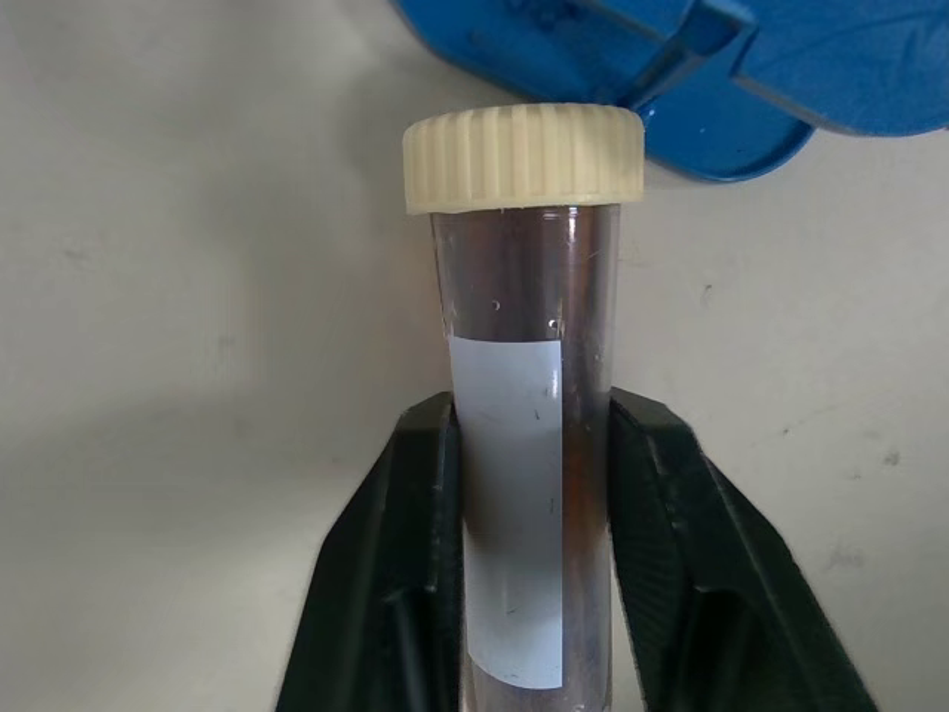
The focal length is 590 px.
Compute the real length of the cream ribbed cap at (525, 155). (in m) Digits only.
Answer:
0.032
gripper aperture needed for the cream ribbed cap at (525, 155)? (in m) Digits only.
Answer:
0.012
